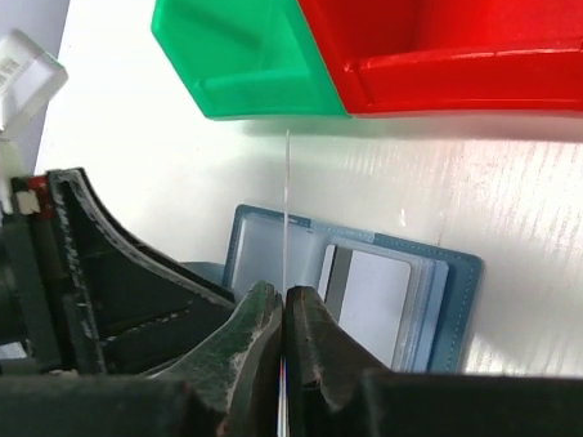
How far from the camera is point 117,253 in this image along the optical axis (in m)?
0.222

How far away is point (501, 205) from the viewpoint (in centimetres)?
21.5

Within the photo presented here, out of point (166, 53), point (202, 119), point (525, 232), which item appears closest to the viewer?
point (525, 232)

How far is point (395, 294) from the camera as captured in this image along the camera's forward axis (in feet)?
0.764

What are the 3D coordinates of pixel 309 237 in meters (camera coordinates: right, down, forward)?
(0.010, 0.011, 0.278)

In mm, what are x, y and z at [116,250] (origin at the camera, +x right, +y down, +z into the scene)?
(-77, 14, 222)

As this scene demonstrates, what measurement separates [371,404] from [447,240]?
209 mm

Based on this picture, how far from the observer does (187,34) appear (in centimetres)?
30.3

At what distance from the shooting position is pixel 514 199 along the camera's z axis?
0.693 ft

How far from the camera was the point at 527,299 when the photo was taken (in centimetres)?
20.1

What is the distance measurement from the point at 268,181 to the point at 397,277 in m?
0.120

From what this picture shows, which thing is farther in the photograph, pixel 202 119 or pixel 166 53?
pixel 202 119

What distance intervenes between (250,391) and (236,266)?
247 mm

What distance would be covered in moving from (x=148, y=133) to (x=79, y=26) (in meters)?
0.255

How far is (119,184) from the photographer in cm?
46.9

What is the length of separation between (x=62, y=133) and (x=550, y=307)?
558 millimetres

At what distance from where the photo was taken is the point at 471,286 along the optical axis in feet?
0.709

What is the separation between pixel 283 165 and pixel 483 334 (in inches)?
6.16

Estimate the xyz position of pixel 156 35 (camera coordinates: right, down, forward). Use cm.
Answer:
(-7.8, -10.5, 29.4)

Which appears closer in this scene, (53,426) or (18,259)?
(53,426)

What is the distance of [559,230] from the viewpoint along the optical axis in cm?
19.7

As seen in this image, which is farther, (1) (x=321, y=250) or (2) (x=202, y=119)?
(2) (x=202, y=119)

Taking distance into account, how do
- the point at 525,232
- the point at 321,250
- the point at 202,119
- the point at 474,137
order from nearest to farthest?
the point at 525,232
the point at 474,137
the point at 321,250
the point at 202,119
